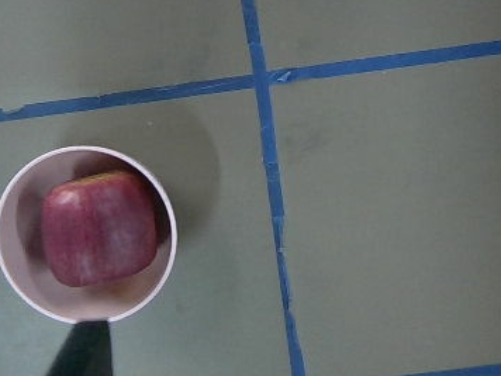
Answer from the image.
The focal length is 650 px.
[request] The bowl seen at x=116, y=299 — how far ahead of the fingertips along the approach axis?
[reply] Approximately 271mm.
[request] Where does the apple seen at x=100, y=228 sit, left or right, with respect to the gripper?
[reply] Left, as far as I can tell.
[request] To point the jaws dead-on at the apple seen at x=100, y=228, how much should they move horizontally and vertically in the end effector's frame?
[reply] Move 114mm to the left and 52mm down.
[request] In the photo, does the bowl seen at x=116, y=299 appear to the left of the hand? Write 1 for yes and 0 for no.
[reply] 1
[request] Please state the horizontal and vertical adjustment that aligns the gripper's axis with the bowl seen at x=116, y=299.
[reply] Move 110mm to the left and 108mm down.
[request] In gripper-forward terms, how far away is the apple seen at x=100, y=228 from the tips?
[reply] That'd be 248mm.
